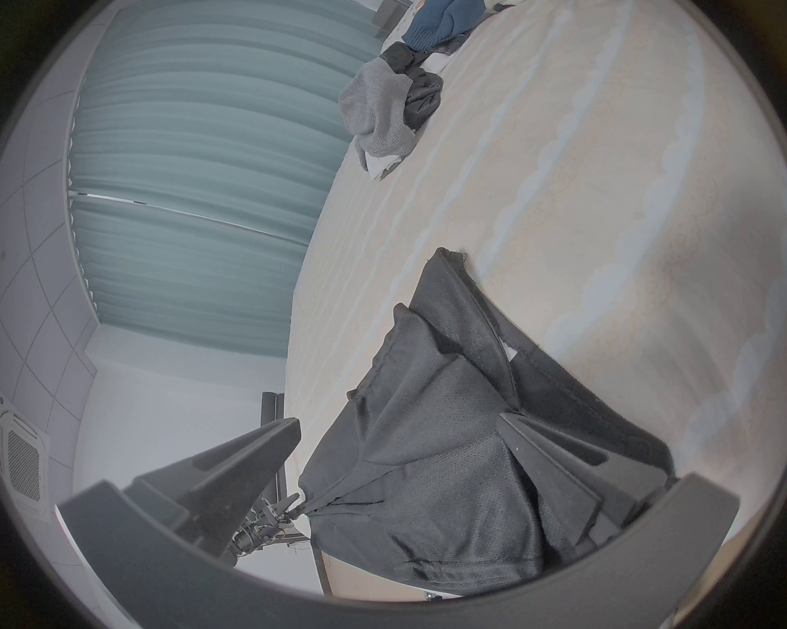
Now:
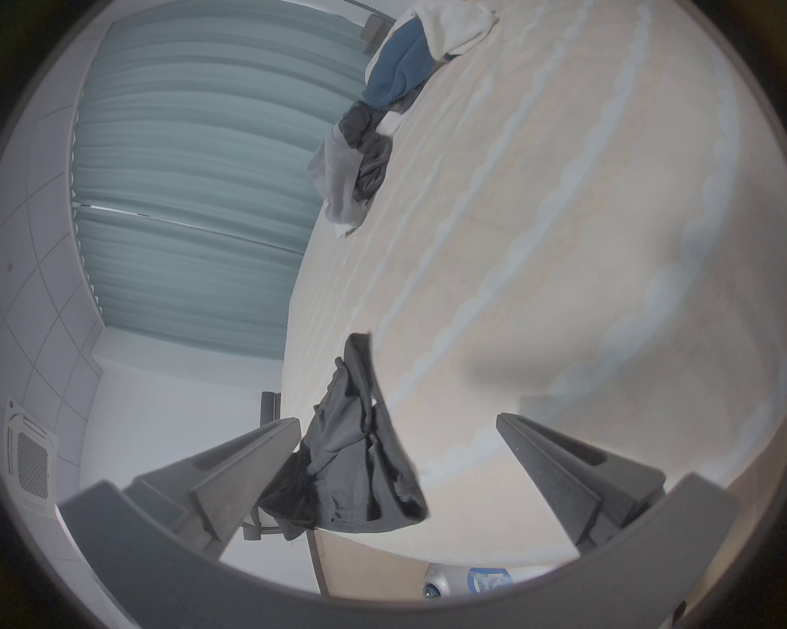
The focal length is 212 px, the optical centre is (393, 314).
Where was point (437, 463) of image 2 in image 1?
out of view
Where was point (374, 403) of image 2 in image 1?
[509, 355]
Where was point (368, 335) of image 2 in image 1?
[463, 255]
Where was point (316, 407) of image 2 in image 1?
[352, 393]
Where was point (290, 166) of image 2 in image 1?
[296, 147]
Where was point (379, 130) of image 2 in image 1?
[424, 68]
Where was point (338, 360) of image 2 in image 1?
[400, 308]
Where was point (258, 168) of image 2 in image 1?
[263, 150]
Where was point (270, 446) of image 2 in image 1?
on the gripper
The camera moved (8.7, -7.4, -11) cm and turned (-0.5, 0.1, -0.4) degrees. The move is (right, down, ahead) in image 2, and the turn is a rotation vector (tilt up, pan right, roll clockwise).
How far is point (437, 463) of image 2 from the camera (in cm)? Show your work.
Same point in image 1: out of view, so can't triangulate
Depth by eye ≈ 13.2 cm
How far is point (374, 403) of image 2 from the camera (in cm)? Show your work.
Same point in image 1: (509, 355)
Lens distortion: too large to triangulate
Depth by eye ≈ 22.2 cm
